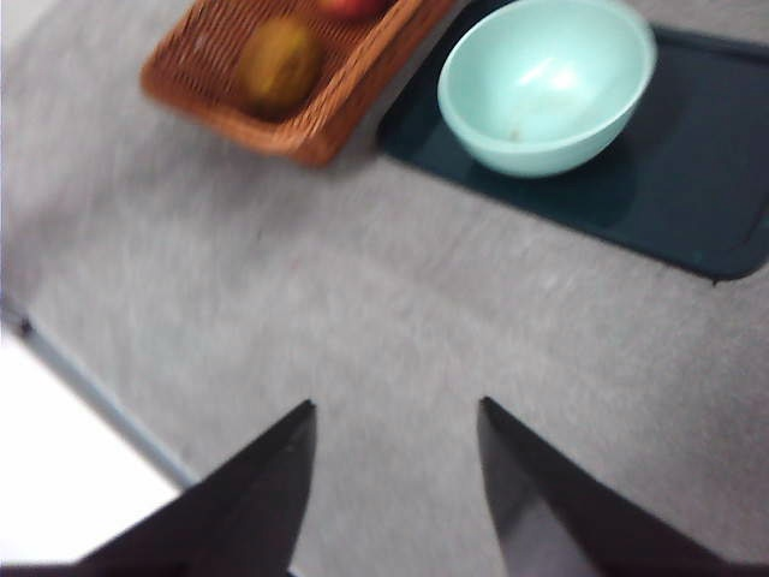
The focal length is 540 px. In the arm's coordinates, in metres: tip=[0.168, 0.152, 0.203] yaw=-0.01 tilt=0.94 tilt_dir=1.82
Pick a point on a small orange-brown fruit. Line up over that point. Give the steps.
Small orange-brown fruit: pixel (278, 63)
Spot straight below the gripper: (516, 520)
Error right in the image ≈ -0.134 m
Error up in the image ≈ 0.316 m
Image right, in the arm's axes = (cos(yaw), sin(yaw)) = (cos(-0.01), sin(-0.01)) = (1.000, -0.010)
Image up, in the arm's axes = (-sin(yaw), cos(yaw)) = (0.010, 1.000)
Move = error right × image right + error up × image up = -0.134 × (1.000, -0.010) + 0.316 × (0.010, 1.000) = (-0.131, 0.317) m
Target = tip + move = (0.168, 0.152) + (-0.131, 0.317) = (0.037, 0.469) m
Distance to move = √((-0.131)² + 0.317²) = 0.343 m
Lined up before the move (within 0.02 m)? 0.343 ≥ 0.02, so no
